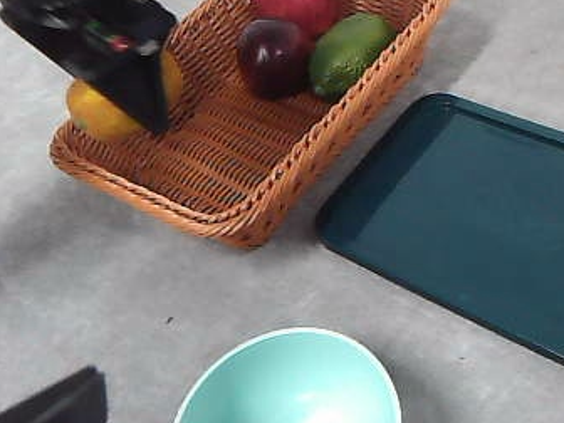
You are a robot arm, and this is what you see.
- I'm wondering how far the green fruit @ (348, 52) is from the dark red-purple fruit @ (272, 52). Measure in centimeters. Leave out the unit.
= 5.9
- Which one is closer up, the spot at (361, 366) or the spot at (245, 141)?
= spot at (361, 366)
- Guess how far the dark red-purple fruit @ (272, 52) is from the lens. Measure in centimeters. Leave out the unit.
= 57.7
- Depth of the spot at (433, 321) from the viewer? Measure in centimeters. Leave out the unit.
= 46.2
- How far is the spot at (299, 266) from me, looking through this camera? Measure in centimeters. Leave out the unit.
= 51.9
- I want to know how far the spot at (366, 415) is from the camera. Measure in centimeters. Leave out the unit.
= 41.5
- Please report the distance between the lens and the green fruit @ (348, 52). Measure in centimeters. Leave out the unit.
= 55.6
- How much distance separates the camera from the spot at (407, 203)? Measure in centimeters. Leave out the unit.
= 52.1
